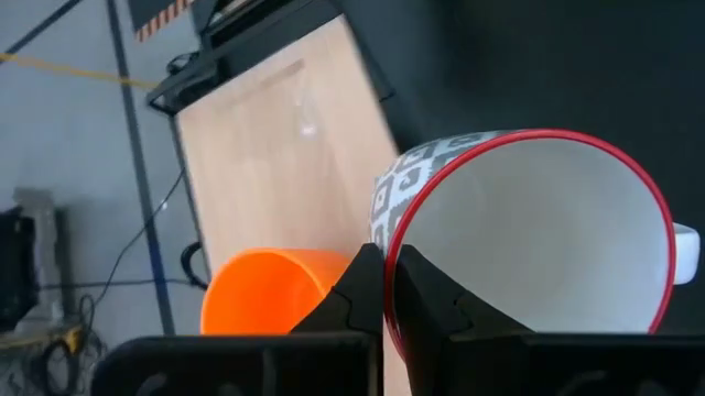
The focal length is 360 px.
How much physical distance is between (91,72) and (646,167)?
239.5cm

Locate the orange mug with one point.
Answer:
[270,292]

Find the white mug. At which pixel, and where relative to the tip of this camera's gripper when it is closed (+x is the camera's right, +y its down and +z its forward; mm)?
(528, 238), offset (56, -5, 25)

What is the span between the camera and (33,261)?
5.390 feet

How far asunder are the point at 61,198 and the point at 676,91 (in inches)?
94.67

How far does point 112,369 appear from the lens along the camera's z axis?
1.41 inches

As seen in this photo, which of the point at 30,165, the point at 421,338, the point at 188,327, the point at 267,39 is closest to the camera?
the point at 421,338

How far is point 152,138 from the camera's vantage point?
1653mm

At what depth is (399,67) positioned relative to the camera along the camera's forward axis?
44.5 cm

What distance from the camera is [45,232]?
172.4cm

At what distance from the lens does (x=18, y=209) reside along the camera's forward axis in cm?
167.6

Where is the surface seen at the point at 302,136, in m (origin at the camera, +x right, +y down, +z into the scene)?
(-0.047, -0.057, 0.315)

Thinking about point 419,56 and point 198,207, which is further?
point 419,56

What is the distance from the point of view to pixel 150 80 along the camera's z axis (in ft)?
5.600

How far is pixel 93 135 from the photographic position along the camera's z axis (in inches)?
72.04

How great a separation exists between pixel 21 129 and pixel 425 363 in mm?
2857

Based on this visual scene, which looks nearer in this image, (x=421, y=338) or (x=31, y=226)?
(x=421, y=338)

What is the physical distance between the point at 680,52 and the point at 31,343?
8.307 feet

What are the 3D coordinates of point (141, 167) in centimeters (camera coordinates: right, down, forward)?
(-100.0, -16.0, 165.6)
